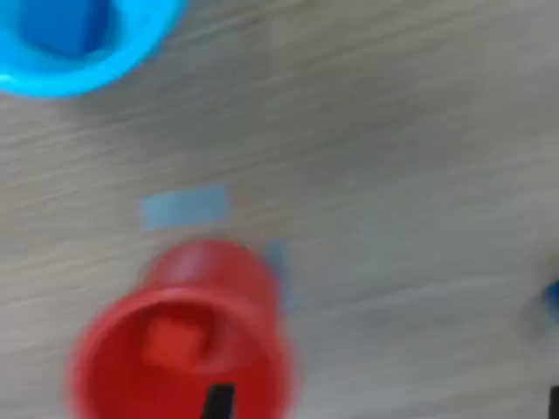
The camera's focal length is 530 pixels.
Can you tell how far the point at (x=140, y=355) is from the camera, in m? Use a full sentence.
Along the camera's viewing axis, the point at (x=140, y=355) is 0.282 m out.
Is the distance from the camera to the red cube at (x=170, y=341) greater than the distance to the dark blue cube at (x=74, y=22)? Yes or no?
yes
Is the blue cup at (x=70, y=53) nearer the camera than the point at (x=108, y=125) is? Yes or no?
yes
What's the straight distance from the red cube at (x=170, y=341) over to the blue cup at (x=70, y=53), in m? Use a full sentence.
The actual distance between the red cube at (x=170, y=341) and the blue cup at (x=70, y=53) is close to 0.139 m.
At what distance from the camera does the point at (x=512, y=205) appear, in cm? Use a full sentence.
Seen from the camera, the point at (x=512, y=205) lies at a depth of 27.5 cm.
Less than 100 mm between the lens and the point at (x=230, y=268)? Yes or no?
no
